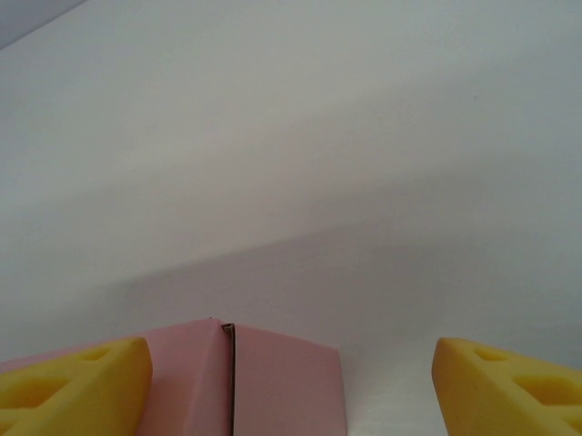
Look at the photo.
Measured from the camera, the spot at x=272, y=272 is 21.4 centimetres away.
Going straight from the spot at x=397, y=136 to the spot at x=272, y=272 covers 11.1 centimetres.
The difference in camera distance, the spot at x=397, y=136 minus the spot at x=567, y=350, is 7.1 centimetres.
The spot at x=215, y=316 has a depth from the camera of 21.8 centimetres.
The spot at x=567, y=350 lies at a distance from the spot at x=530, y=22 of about 18.2 centimetres.
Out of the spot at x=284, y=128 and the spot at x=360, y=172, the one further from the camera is the spot at x=284, y=128.
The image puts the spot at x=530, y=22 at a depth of 20.6 centimetres.
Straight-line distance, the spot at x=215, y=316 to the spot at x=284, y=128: 13.6 centimetres.
